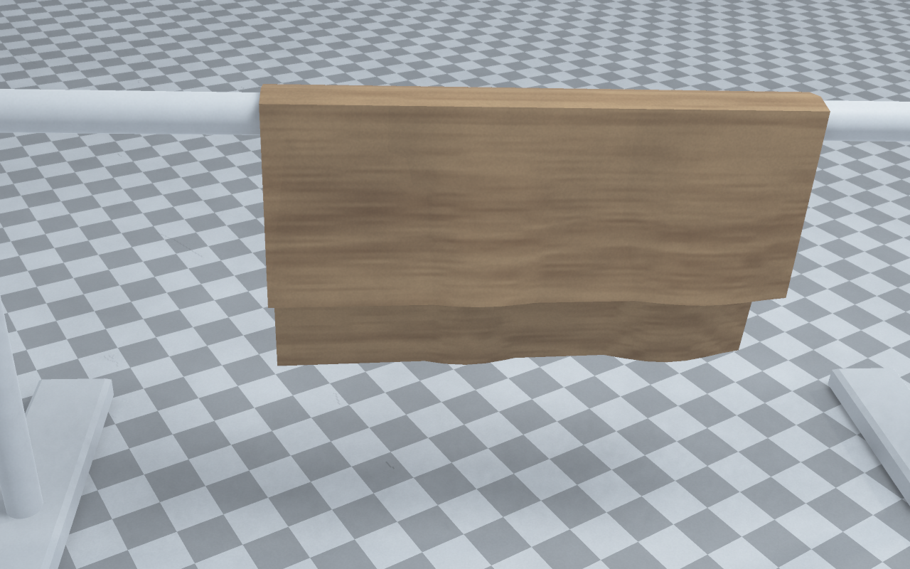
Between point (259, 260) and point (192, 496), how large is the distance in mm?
185

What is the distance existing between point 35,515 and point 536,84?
55.5cm

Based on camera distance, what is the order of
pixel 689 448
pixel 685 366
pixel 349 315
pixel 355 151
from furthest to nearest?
pixel 685 366, pixel 689 448, pixel 349 315, pixel 355 151

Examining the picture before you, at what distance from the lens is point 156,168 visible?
0.65m

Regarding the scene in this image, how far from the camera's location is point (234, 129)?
0.982 ft

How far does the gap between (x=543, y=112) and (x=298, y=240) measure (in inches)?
3.28

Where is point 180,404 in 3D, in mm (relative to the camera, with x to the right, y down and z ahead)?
(-119, 52, 446)

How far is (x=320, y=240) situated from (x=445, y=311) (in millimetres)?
61

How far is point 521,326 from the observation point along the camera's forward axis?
36.6 centimetres

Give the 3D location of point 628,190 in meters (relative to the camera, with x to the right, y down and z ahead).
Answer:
(0.053, -0.029, 0.318)

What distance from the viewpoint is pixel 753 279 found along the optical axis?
0.34 meters

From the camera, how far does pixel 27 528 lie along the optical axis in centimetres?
36.2

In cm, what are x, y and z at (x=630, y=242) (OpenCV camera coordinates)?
(5.6, -1.3, 32.7)

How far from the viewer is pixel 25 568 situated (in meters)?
0.35

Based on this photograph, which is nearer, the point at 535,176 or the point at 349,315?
the point at 535,176

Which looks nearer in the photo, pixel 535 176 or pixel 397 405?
pixel 535 176

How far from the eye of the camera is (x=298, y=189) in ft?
1.00

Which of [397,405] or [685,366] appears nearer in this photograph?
[397,405]

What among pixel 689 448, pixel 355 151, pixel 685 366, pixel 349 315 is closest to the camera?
pixel 355 151

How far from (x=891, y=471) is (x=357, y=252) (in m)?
0.25

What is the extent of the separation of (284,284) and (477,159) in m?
0.07

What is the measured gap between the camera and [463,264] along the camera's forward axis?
0.32 meters

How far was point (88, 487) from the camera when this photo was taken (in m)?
0.40
